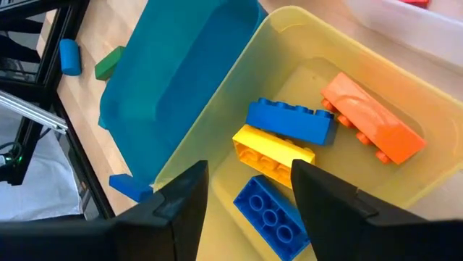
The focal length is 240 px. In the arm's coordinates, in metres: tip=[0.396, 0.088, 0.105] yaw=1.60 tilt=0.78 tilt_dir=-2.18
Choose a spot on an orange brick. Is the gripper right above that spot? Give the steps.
Orange brick: at (369, 115)
Spot straight below the gripper: (322, 161)
Gap right in the picture ~ 0.038 m
Gap up in the picture ~ 0.031 m
Picture right, in the arm's axes = (cos(yaw), sin(yaw)) = (cos(1.60), sin(1.60)) = (-0.029, 1.000)
Picture up, in the arm's axes = (-sin(yaw), cos(yaw)) = (-1.000, -0.029)
Move = gap right * picture right + gap up * picture up = 0.038 * (-0.029, 1.000) + 0.031 * (-1.000, -0.029) = (-0.032, 0.037) m
Goal = tip + move = (0.396, 0.088) + (-0.032, 0.037) = (0.364, 0.125) m
Distance to move = sqrt((-0.032)**2 + 0.037**2) = 0.049 m
Lined up (within 0.02 m)? 0.049 >= 0.02, so no
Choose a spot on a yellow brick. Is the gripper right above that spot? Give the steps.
Yellow brick: at (271, 151)
Spot straight below the gripper: (322, 161)
Gap right in the picture ~ -0.027 m
Gap up in the picture ~ 0.008 m
Picture right, in the arm's axes = (cos(yaw), sin(yaw)) = (cos(1.60), sin(1.60)) = (-0.029, 1.000)
Picture up, in the arm's axes = (-sin(yaw), cos(yaw)) = (-1.000, -0.029)
Move = gap right * picture right + gap up * picture up = -0.027 * (-0.029, 1.000) + 0.008 * (-1.000, -0.029) = (-0.007, -0.027) m
Goal = tip + move = (0.396, 0.088) + (-0.007, -0.027) = (0.389, 0.061) m
Distance to move = sqrt((-0.007)**2 + (-0.027)**2) = 0.028 m
Lined up (within 0.02 m)? 0.028 >= 0.02, so no
